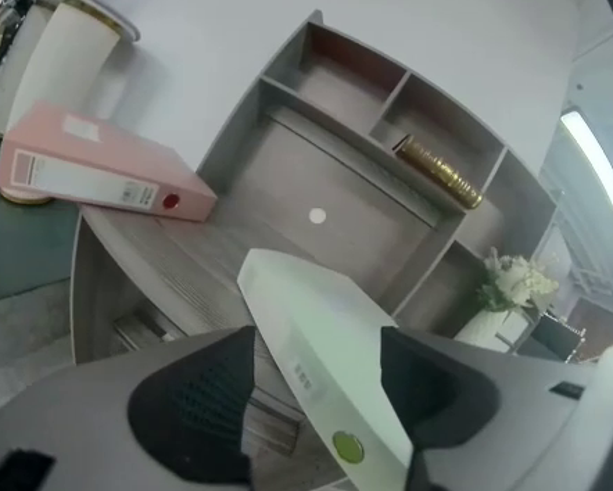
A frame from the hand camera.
If I'm looking through this camera, how far away is the spot at (423, 75) in inches? Tell me briefly.
Answer: Close to 18.5 inches.
Can you tell how far the spot at (286, 407) is from the camera in inches? Tell me briefly.
Answer: It's about 20.6 inches away.
For this photo, is the spot at (463, 229) or the spot at (422, 351) closer to the camera? Tell me briefly.
Answer: Closer: the spot at (422, 351)
Tell me the distance from the viewpoint to the spot at (465, 162). In inches, please. Tell me briefly.
Answer: Around 19.4 inches.
